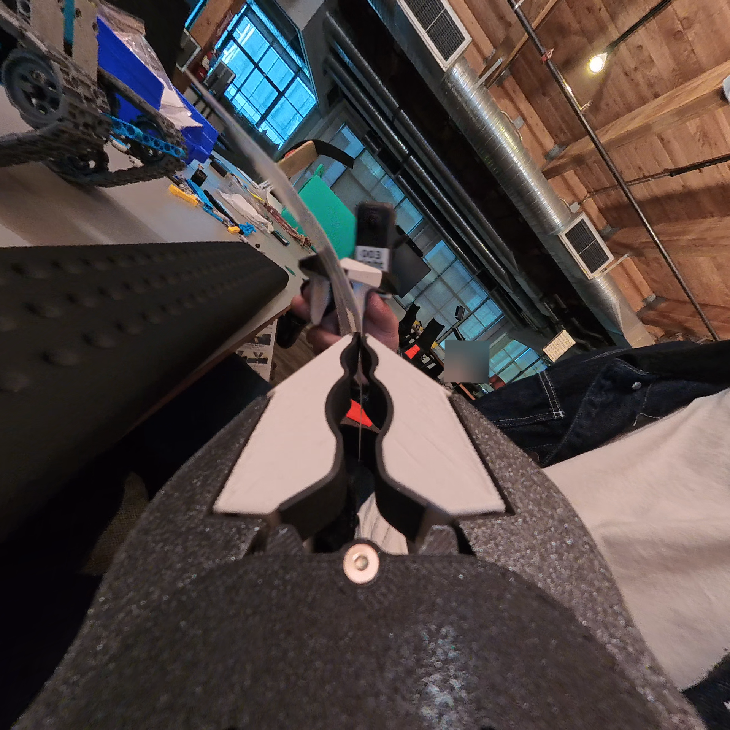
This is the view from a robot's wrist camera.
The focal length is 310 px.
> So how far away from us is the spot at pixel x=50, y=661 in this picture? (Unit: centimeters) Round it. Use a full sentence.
The distance from the camera to the spot at pixel x=50, y=661 is 12 cm.
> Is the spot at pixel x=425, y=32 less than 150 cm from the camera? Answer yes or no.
No.
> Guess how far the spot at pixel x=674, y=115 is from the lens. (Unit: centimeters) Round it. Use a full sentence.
The distance between the camera and the spot at pixel x=674, y=115 comes out to 216 cm.
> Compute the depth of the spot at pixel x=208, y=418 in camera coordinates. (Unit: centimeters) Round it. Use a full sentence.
The distance between the camera and the spot at pixel x=208, y=418 comes out to 33 cm.
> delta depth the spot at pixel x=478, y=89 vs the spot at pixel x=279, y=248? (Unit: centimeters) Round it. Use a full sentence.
Subtracting the depth of the spot at pixel x=279, y=248 from that of the spot at pixel x=478, y=89 gives 218 cm.
